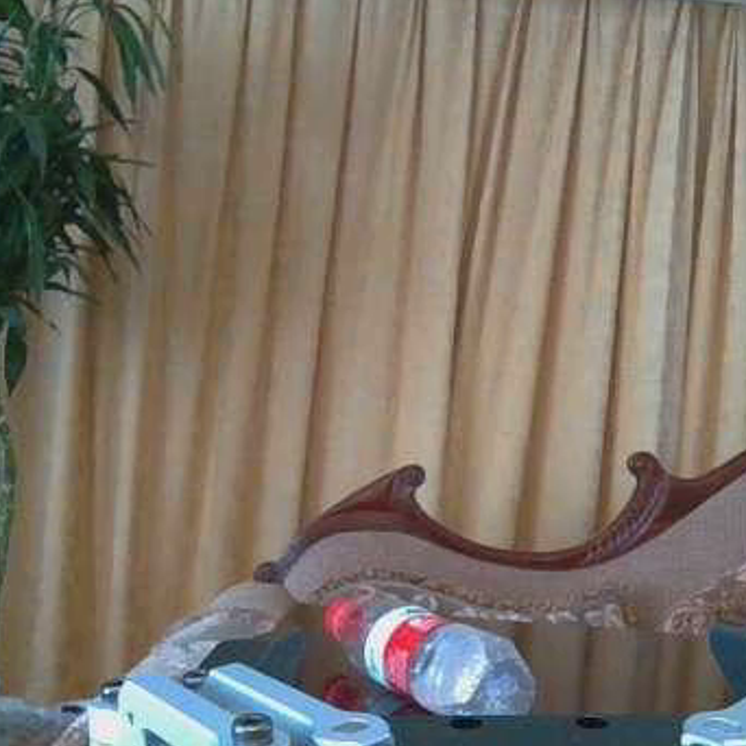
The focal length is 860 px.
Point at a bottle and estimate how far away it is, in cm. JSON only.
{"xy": [459, 670], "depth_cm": 55.3}
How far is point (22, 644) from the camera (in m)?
2.48
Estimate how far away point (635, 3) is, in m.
2.58
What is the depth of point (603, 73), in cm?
258.1
